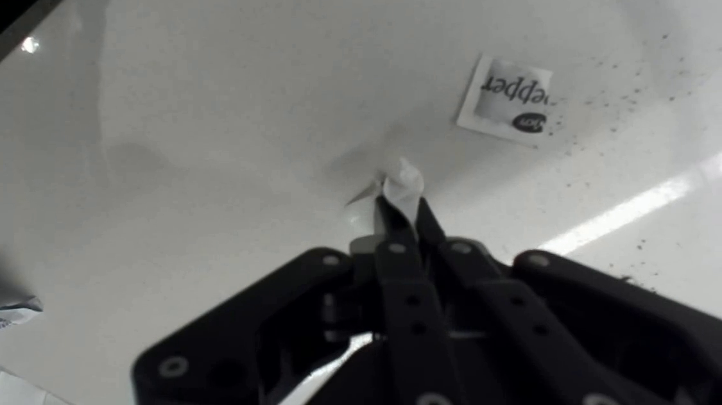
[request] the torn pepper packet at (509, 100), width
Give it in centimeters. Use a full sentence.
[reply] The real-world width of the torn pepper packet at (509, 100) is close to 3.0 centimeters.
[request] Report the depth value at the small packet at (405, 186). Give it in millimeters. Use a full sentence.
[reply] The range from the camera to the small packet at (405, 186) is 174 millimeters.
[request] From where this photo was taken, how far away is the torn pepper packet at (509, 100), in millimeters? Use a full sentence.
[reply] In camera coordinates, the torn pepper packet at (509, 100) has a depth of 163 millimeters.
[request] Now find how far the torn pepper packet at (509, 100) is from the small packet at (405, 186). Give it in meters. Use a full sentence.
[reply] The segment joining the small packet at (405, 186) and the torn pepper packet at (509, 100) has a length of 0.047 meters.
